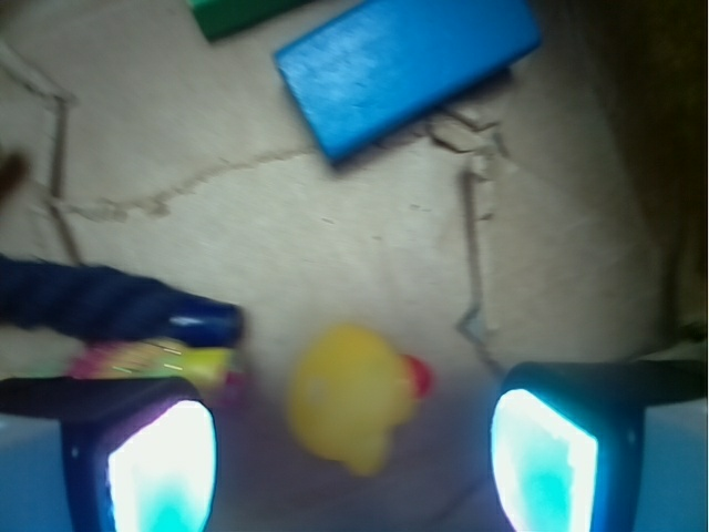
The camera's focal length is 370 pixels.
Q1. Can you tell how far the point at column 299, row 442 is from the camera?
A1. That's 9.5 cm.

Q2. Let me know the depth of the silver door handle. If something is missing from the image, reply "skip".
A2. skip

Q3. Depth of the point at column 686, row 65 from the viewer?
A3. The depth is 8.7 cm.

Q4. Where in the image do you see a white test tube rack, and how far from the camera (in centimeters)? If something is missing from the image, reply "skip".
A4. skip

